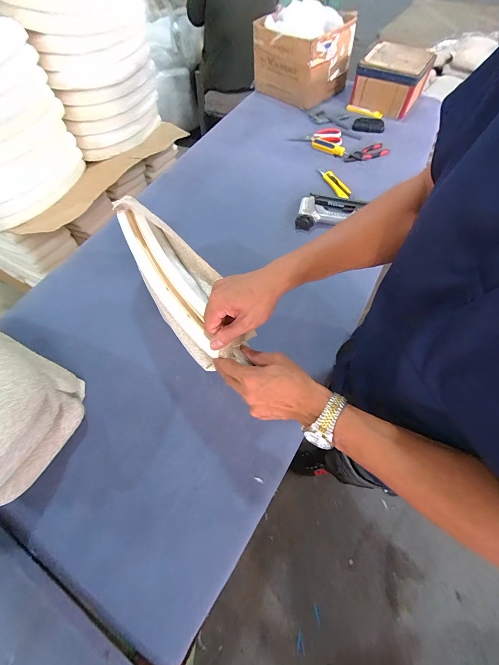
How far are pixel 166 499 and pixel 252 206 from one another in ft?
2.56

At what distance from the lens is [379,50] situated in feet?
3.24

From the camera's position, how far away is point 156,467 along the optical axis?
490 millimetres

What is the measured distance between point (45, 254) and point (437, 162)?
127.7cm

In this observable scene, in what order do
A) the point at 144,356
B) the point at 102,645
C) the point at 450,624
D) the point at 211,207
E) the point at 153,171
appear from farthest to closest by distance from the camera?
the point at 153,171
the point at 450,624
the point at 211,207
the point at 144,356
the point at 102,645

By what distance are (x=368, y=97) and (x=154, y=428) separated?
1287 mm

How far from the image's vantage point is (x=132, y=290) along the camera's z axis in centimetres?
68.7

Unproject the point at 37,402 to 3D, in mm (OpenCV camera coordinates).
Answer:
(-302, 100, 389)

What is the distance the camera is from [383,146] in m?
0.92

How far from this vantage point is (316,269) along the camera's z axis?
0.34 metres

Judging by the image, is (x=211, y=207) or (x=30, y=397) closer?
(x=30, y=397)

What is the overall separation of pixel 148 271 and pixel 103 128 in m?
1.04

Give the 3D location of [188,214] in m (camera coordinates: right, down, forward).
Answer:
(-0.179, -0.344, 0.799)

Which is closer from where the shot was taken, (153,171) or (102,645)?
(102,645)

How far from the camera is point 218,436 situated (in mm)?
515

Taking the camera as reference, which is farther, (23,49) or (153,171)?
(153,171)

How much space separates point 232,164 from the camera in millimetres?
934

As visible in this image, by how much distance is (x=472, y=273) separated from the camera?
207 mm

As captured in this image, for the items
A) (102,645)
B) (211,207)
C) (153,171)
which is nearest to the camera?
(102,645)

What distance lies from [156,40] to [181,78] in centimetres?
23.3

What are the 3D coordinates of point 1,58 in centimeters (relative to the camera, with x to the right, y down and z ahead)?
(-75.2, -82.8, 82.7)

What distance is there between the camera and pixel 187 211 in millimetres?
803

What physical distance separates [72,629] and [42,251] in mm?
1142
